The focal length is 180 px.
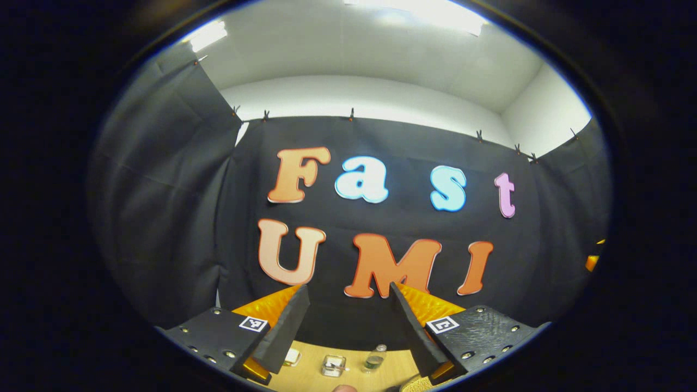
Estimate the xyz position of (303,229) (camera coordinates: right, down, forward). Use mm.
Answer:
(-148, 113, 557)

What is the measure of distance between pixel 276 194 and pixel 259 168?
147 mm

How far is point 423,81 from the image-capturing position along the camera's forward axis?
1.086 meters

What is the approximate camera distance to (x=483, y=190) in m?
0.537

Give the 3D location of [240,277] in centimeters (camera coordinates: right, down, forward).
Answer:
(-39.4, 32.9, 49.5)

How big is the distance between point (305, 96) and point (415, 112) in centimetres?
81.2

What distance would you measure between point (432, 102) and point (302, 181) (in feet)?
3.946

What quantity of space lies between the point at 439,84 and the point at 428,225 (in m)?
1.464

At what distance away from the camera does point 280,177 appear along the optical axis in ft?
1.933

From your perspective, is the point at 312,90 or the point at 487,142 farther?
the point at 312,90

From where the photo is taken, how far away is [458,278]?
1.559ft

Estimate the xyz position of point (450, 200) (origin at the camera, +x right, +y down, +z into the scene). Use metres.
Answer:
(0.367, 0.003, 0.545)

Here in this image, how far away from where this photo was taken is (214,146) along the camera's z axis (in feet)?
1.685

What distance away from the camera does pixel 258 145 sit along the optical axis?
61.9cm

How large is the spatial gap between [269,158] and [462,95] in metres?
1.706

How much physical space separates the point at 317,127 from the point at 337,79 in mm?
963

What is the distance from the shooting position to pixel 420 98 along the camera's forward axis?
1.035m

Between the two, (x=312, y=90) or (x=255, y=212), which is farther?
(x=312, y=90)

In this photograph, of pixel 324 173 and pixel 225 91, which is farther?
pixel 225 91

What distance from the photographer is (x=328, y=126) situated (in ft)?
1.984

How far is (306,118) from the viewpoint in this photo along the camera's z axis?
0.618 metres
